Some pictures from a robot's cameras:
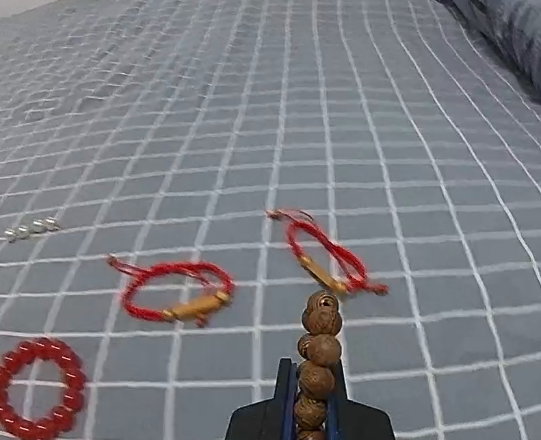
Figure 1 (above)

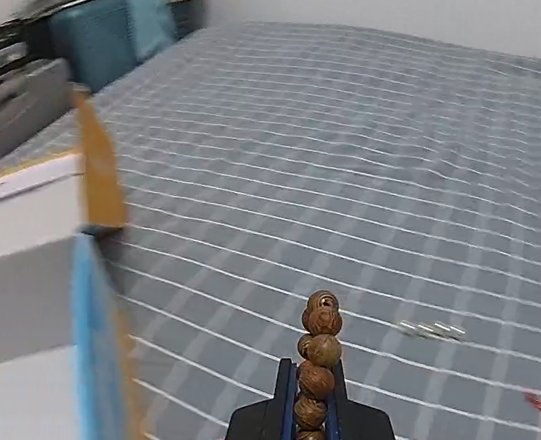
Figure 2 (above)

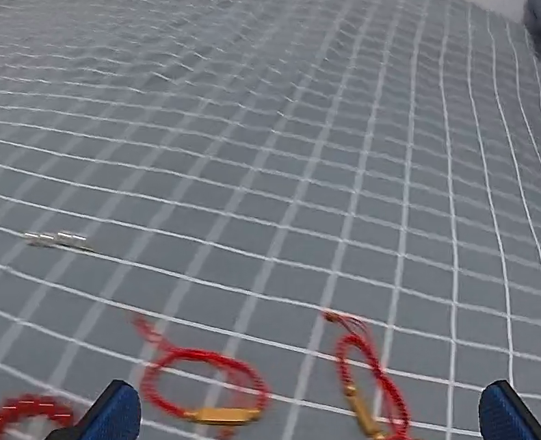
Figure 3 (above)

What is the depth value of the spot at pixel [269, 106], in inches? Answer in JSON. {"estimate_in": 19.8}
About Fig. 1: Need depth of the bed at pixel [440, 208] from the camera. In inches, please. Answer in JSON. {"estimate_in": 12.9}
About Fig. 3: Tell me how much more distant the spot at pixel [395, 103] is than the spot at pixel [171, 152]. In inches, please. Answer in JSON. {"estimate_in": 5.2}
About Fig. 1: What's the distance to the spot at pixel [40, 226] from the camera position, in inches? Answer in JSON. {"estimate_in": 13.6}
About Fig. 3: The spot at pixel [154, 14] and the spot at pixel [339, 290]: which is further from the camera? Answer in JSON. {"estimate": "spot at pixel [154, 14]"}
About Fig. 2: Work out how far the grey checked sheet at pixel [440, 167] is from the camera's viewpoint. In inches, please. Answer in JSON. {"estimate_in": 23.5}
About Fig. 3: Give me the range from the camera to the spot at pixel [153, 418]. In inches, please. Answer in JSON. {"estimate_in": 8.6}
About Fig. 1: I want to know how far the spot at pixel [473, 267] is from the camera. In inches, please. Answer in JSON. {"estimate_in": 10.7}
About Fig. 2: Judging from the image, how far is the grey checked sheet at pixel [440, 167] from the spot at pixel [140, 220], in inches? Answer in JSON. {"estimate_in": 17.2}
